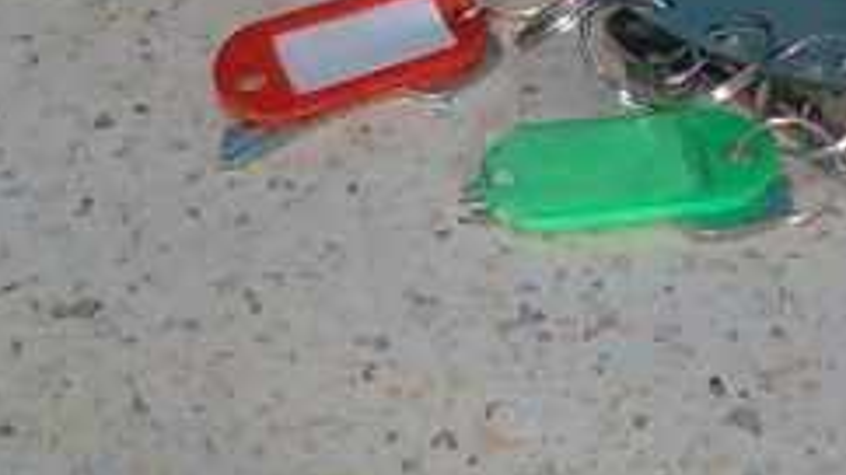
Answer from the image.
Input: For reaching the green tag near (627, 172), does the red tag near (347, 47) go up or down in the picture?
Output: Down
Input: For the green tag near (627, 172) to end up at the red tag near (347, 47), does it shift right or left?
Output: Left
